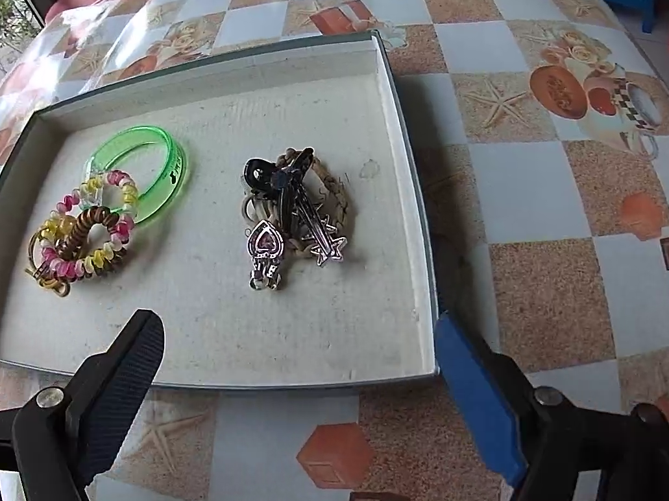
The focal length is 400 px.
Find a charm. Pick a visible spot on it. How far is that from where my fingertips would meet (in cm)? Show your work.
Where the fingertips would meet: pixel (300, 320), depth ~ 12.9 cm
Charm: pixel (267, 246), depth ~ 19.5 cm
Forward = object depth - fingertip depth = 19.5 - 12.9 = 6.6 cm
Right of the fingertips ~ -1.6 cm
Down from the fingertips ~ -1.9 cm
Distance = sqrt(forward**2 + right**2 + down**2) = sqrt(6.6**2 + (-1.6)**2 + (-1.9)**2) = 7.1 cm
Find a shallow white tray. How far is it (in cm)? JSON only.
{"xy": [349, 322], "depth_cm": 17.6}
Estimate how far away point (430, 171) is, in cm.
21.3
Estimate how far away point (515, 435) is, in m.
0.062
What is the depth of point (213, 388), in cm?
13.8
